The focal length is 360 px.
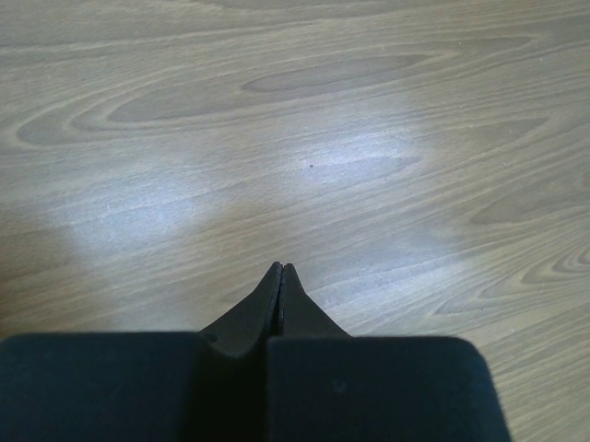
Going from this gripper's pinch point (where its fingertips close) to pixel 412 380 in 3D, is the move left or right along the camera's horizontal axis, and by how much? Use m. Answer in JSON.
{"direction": "right", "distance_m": 0.016}

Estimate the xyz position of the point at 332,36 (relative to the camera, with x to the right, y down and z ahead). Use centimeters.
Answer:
(2.7, -14.7, 27.9)

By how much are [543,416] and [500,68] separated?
12.63 inches

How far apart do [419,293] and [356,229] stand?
0.078 metres

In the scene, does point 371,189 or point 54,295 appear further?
point 371,189

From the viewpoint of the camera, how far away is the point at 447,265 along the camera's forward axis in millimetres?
306

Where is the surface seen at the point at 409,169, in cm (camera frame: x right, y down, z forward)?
(9.2, -4.6, 29.6)

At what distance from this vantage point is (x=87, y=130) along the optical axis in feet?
0.799

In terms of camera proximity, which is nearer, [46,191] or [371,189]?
[46,191]

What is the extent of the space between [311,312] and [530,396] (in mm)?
346

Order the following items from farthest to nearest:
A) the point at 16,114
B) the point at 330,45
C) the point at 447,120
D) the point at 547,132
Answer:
the point at 547,132
the point at 447,120
the point at 330,45
the point at 16,114

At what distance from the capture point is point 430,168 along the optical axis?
30.0cm

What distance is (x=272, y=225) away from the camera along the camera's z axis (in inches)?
10.74

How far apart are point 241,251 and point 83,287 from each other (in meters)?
0.110

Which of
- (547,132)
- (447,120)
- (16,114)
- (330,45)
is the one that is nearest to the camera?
(16,114)

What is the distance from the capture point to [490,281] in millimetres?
316

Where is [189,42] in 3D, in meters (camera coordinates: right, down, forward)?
(-0.077, -0.131, 0.256)

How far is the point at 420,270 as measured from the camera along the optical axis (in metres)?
0.301

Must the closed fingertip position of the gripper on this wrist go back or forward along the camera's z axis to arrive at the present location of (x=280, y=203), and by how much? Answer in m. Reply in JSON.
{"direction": "forward", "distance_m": 0.124}

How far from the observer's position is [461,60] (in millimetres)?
304

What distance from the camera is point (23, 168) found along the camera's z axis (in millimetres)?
236

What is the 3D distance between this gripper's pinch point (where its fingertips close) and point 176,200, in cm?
14.0

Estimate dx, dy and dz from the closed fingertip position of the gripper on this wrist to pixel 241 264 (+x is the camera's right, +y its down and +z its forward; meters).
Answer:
(-0.035, 0.011, 0.119)

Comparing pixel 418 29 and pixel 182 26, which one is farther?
pixel 418 29

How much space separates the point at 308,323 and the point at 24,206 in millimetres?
241

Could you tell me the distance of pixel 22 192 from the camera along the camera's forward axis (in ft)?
0.775

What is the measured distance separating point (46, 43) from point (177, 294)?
0.622 feet
